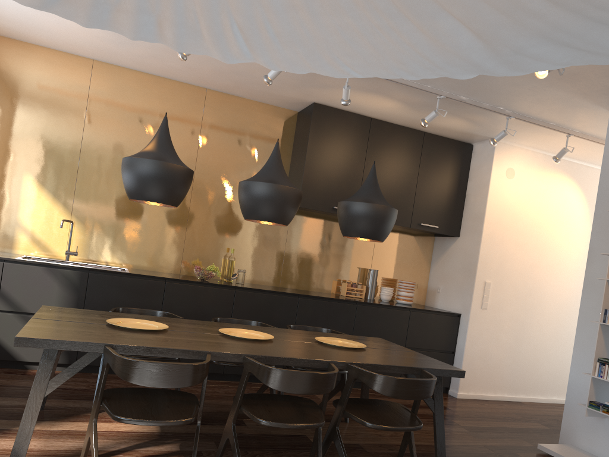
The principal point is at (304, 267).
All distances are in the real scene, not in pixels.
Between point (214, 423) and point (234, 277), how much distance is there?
6.02 feet

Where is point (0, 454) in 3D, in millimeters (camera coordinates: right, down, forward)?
(-1554, 954, 2687)

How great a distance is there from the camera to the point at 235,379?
4924 millimetres

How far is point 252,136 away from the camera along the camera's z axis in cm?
551

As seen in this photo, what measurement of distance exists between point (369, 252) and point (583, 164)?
2.64m

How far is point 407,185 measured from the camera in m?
5.66

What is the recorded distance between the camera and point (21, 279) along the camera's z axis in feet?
13.8

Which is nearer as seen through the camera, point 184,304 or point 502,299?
point 184,304

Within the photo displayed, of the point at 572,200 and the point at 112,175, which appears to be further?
the point at 572,200

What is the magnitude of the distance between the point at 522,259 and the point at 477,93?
2208mm

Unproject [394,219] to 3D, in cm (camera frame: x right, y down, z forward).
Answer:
(60, -32, 350)

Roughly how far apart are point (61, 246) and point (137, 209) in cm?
77

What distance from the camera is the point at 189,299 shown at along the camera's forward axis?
469 cm

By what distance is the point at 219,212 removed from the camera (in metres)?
5.44

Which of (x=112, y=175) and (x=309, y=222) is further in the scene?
(x=309, y=222)

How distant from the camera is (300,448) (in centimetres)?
341

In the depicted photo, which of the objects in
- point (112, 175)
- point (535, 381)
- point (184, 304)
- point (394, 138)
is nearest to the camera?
point (184, 304)

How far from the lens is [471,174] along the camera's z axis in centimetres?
589

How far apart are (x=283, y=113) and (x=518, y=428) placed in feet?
12.7

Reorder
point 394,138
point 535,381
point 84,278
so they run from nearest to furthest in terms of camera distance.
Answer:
point 84,278 → point 394,138 → point 535,381

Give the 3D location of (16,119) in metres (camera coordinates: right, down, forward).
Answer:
(-2.60, -1.34, 4.74)

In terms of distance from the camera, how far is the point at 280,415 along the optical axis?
2.74m

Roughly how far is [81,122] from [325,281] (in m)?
2.94
